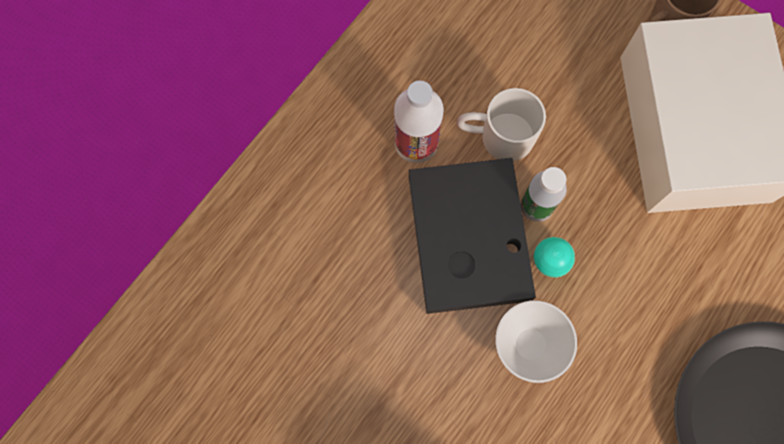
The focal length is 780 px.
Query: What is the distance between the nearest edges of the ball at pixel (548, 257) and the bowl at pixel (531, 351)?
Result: 4.1 cm.
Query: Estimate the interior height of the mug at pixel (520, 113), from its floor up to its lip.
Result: 7.5 cm.
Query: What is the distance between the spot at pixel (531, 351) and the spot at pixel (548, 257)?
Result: 12.6 cm.
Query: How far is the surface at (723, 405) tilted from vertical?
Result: 90°.
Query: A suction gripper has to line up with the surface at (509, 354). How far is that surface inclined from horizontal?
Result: 54°.
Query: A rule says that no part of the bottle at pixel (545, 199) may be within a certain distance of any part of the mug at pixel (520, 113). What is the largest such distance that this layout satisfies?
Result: 4.6 cm.
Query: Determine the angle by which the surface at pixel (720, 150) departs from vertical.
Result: 90°.
